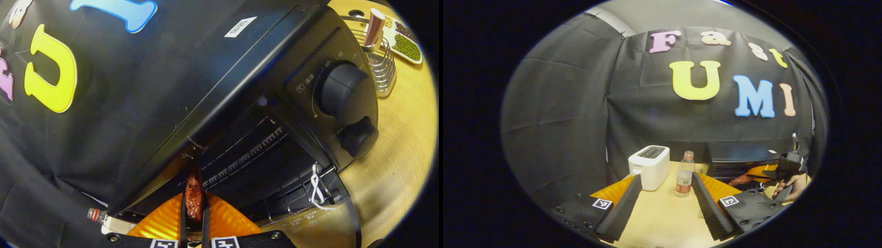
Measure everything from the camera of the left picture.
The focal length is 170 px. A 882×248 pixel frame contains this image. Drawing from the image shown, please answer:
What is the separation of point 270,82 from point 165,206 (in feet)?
0.375

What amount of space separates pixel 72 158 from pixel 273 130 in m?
0.748

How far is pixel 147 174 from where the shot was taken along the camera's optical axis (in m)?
0.102

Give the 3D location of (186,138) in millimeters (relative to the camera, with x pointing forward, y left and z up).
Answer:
(80, 17, -8)

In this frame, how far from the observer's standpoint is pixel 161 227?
0.247ft

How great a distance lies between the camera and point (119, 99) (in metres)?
0.433

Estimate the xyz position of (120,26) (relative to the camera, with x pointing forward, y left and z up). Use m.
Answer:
(0.291, 0.236, 0.289)

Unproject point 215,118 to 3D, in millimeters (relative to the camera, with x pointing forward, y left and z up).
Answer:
(73, 1, 3)

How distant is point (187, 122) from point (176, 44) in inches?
14.78

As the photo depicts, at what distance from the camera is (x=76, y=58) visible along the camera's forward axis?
0.289 metres

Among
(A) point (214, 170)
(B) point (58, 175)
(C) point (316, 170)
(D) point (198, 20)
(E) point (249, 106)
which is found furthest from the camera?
(B) point (58, 175)

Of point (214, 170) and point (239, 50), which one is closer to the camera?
point (239, 50)

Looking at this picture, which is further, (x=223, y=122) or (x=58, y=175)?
(x=58, y=175)

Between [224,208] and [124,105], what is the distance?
481mm

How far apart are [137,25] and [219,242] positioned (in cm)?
47.4

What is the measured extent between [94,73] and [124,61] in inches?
3.88

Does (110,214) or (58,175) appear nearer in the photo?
(110,214)

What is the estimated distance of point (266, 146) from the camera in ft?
0.774

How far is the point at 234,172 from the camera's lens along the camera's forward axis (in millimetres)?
258

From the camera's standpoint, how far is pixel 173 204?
10.8cm

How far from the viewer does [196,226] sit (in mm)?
94

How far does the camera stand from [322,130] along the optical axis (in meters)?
0.095

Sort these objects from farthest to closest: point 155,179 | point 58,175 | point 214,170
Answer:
1. point 58,175
2. point 214,170
3. point 155,179
